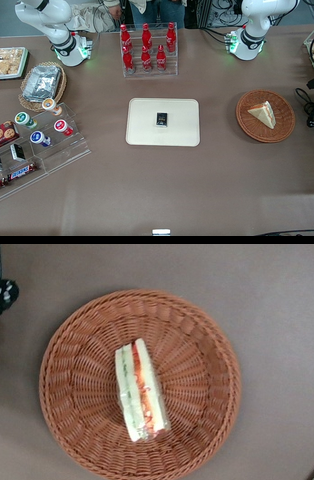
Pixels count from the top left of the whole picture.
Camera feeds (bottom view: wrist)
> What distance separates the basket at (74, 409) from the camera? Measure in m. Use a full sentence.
In this image, the depth of the basket at (74, 409) is roughly 0.552 m.
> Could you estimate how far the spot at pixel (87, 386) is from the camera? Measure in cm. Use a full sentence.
The camera sees the spot at pixel (87, 386) at a depth of 55.2 cm.
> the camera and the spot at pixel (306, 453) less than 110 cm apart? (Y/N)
Y.
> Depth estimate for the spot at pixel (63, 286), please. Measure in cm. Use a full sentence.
The depth of the spot at pixel (63, 286) is 53.9 cm.
